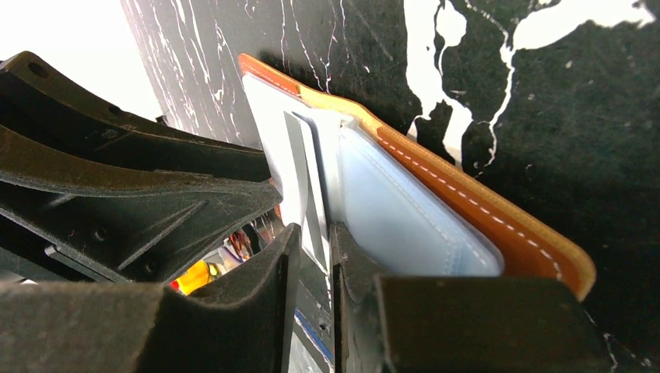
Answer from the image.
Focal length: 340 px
Q: i need the depth for the surface at (82, 255)
Roughly is fine.
A: approx. 138 millimeters
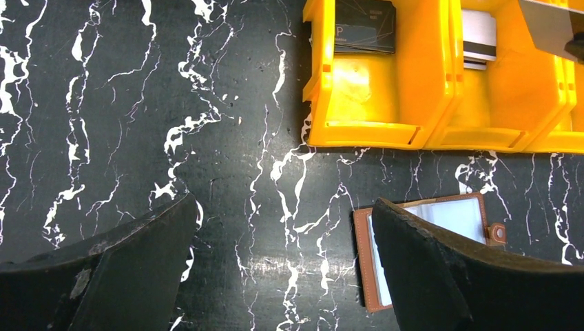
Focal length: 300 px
Q: i need the depth for the surface at (441, 279)
Roughly is fine.
A: approx. 84 millimeters
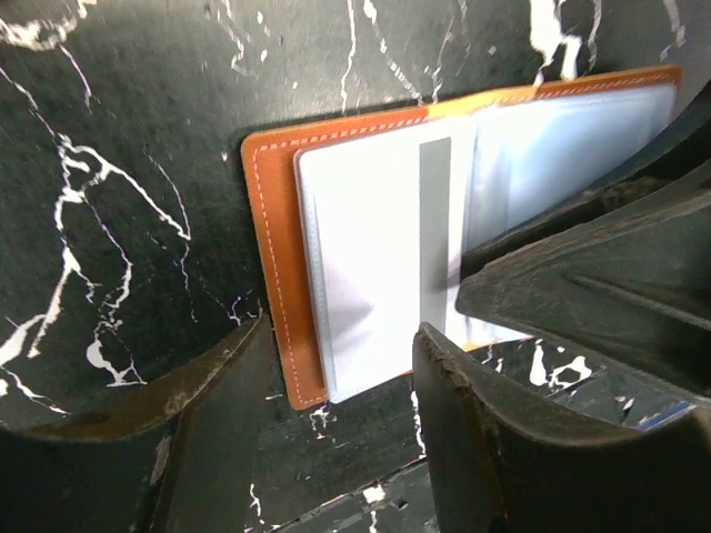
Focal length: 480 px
Q: i need the depth for the surface at (206, 490)
Roughly is fine.
A: approx. 82 millimeters
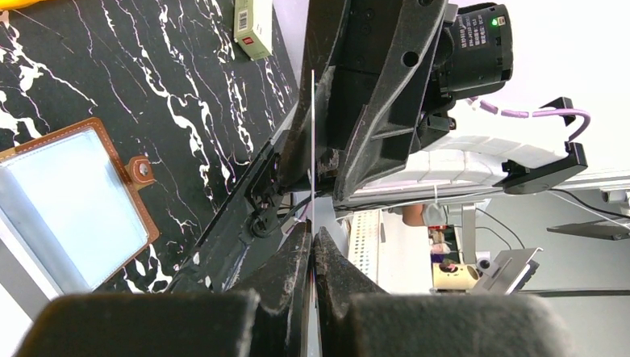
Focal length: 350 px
Q: i need the depth for the surface at (0, 354)
Roughly is fine.
A: approx. 177 millimeters
